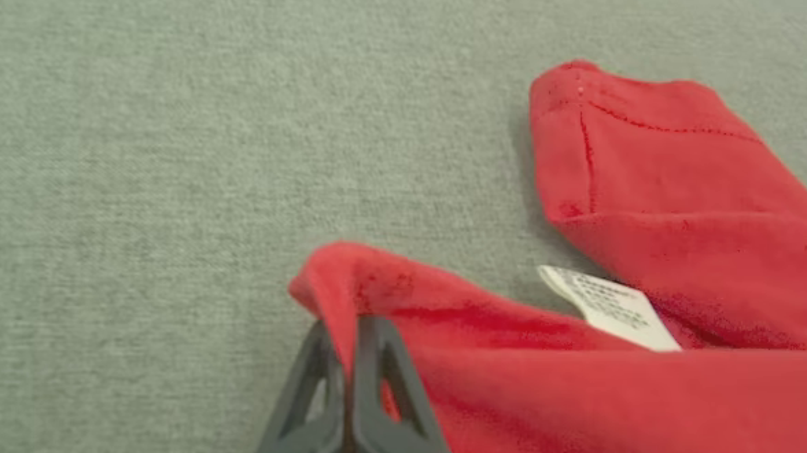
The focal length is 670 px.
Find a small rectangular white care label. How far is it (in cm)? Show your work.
Pixel: (619, 312)
Edges: (541, 277), (668, 330)
Size in the image = √((668 − 541)² + (330 − 277)²) = 138 px
True size ≈ 2.7 cm
Distance = focal length × true size ÷ size in the image = 670 × 2.7 ÷ 138 = 13.1 cm
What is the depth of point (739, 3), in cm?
26.4
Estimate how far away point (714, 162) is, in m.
0.162
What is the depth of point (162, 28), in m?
0.177
